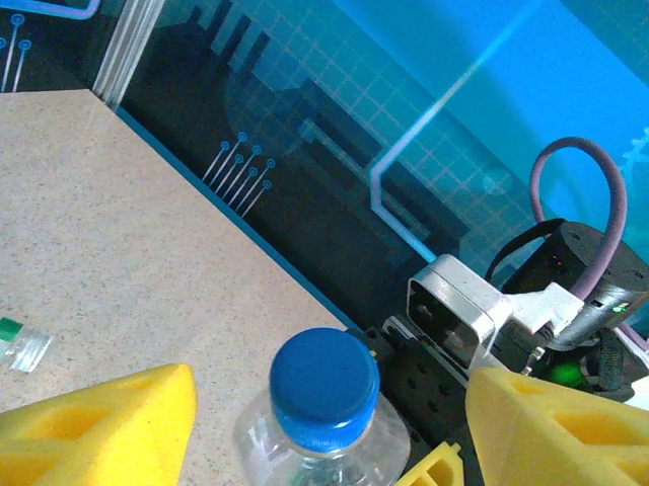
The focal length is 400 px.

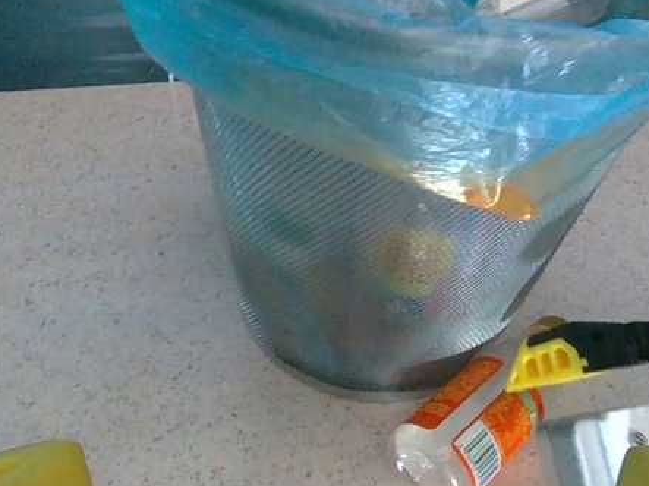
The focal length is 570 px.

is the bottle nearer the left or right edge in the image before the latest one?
left
